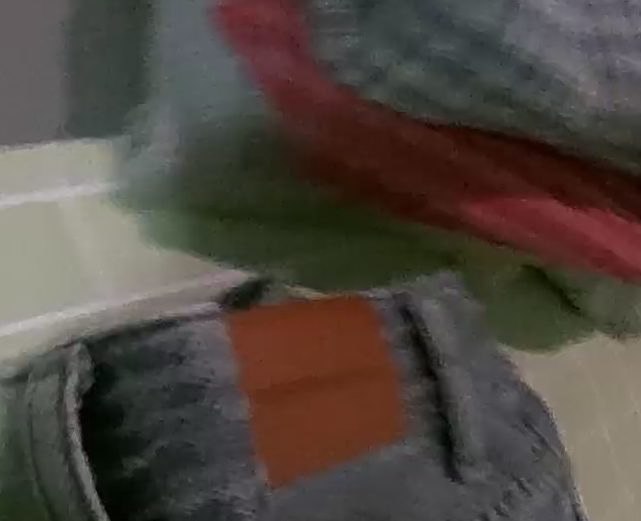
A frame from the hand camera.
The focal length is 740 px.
Question: Compare the depth of the surface at <145, 107> and the jeans located at <416, 510>; which is closer to the camera? Answer in a sentence.
Answer: The jeans located at <416, 510> are closer to the camera.

Question: Compute the depth of the surface at <440, 78> in camera coordinates. Report lengths in millimeters. Tell me briefly.
Answer: About 189 mm from the camera.

Question: how far away is the surface at <29, 14> from the camera in this shot
Report lengths in millimeters. Answer in a sentence.
Answer: Its depth is about 239 mm.

Question: how much further back is the surface at <425, 220> compared to the surface at <587, 49>
Report lengths in millimeters. Tell me briefly.
Answer: Roughly 39 mm.

